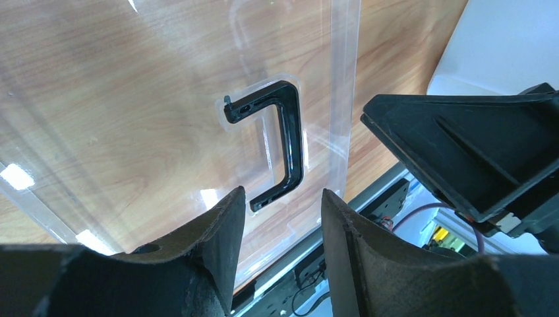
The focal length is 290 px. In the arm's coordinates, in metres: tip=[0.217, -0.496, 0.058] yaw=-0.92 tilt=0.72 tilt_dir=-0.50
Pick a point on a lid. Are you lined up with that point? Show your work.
Lid: pixel (128, 146)
Going straight down, the gripper lands at: (237, 156)
Offset right in the image ~ -0.056 m
Offset up in the image ~ 0.029 m
Image right, in the arm's axes = (cos(yaw), sin(yaw)) = (cos(-0.92), sin(-0.92)) = (0.606, -0.796)
Image up, in the arm's axes = (-sin(yaw), cos(yaw)) = (0.796, 0.606)
Move = offset right * image right + offset up * image up = -0.056 * (0.606, -0.796) + 0.029 * (0.796, 0.606) = (-0.011, 0.062) m
Goal = tip + move = (0.217, -0.496) + (-0.011, 0.062) = (0.206, -0.434) m
Length of the move = sqrt((-0.011)**2 + 0.062**2) = 0.063 m
Lined up (within 0.02 m)? 0.063 >= 0.02, so no
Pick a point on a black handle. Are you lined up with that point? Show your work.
Black handle: pixel (278, 94)
Going straight down, the gripper lands at: (237, 156)
Offset right in the image ~ 0.011 m
Offset up in the image ~ 0.047 m
Image right, in the arm's axes = (cos(yaw), sin(yaw)) = (cos(-0.92), sin(-0.92)) = (0.606, -0.796)
Image up, in the arm's axes = (-sin(yaw), cos(yaw)) = (0.796, 0.606)
Move = offset right * image right + offset up * image up = 0.011 * (0.606, -0.796) + 0.047 * (0.796, 0.606) = (0.044, 0.020) m
Goal = tip + move = (0.217, -0.496) + (0.044, 0.020) = (0.261, -0.476) m
Length of the move = sqrt(0.044**2 + 0.020**2) = 0.048 m
Lined up (within 0.02 m)? 0.048 >= 0.02, so no
